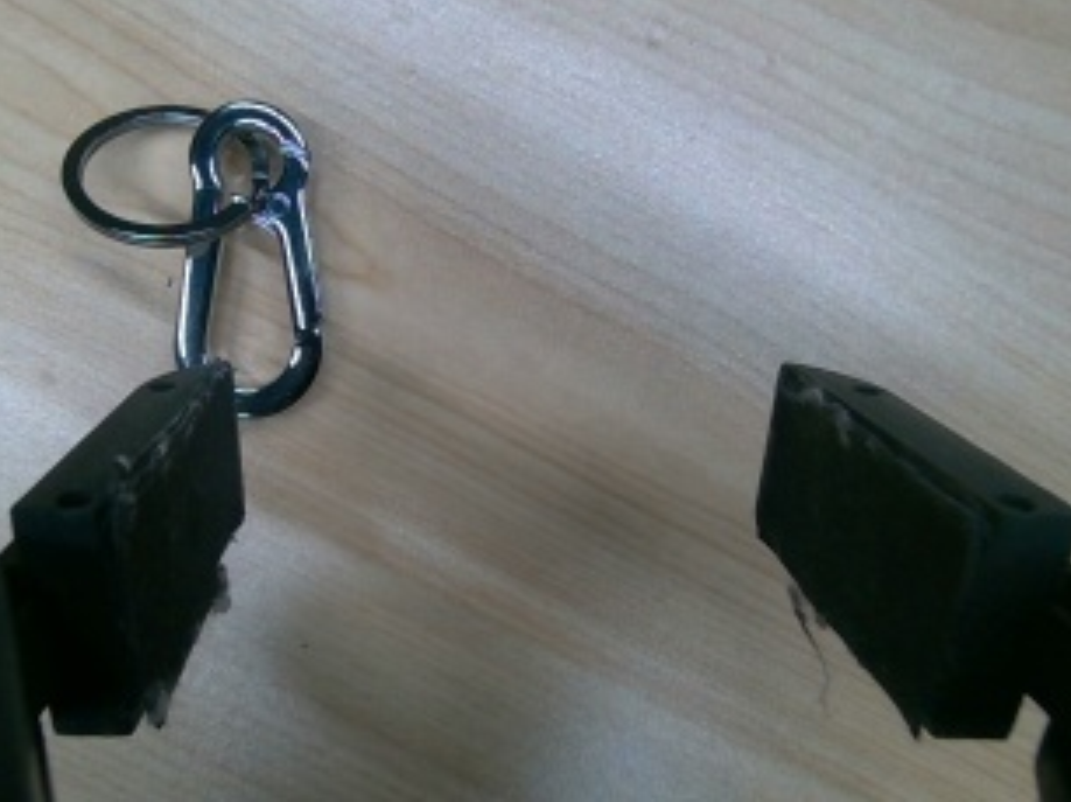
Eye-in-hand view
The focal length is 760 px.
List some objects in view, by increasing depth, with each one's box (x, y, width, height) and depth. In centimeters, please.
- metal key ring: [63, 105, 189, 144]; 11.9 cm
- silver metal carabiner: [175, 102, 147, 315]; 12.2 cm

